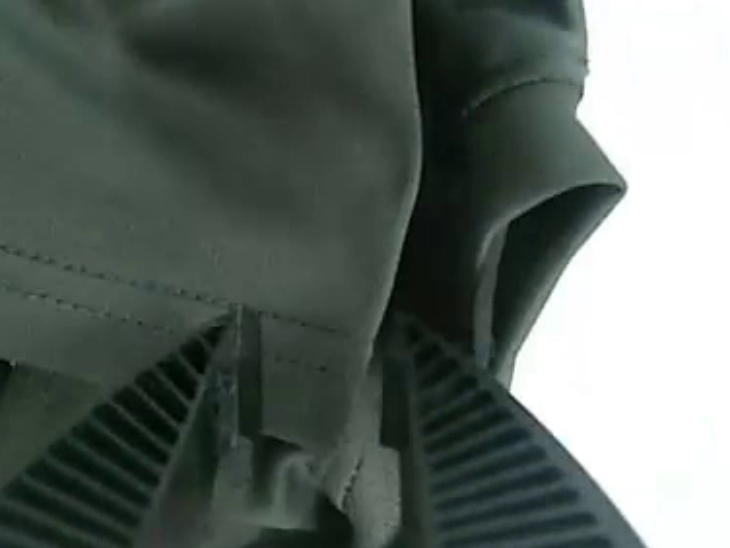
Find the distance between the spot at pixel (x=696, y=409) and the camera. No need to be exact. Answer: Roughly 18 cm.
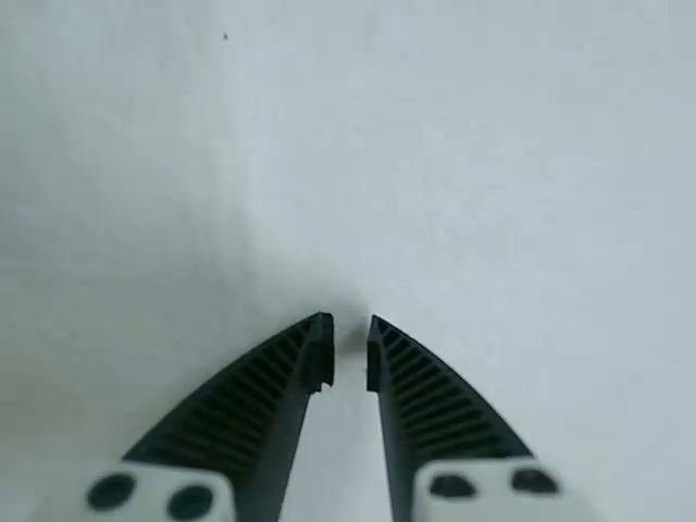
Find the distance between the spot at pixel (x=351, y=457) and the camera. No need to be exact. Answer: Roughly 13 cm.
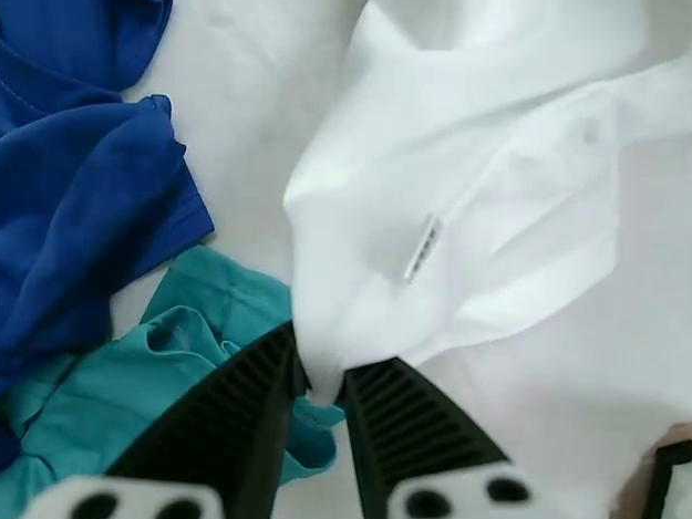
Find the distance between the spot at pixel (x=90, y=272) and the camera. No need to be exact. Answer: Roughly 22 cm.
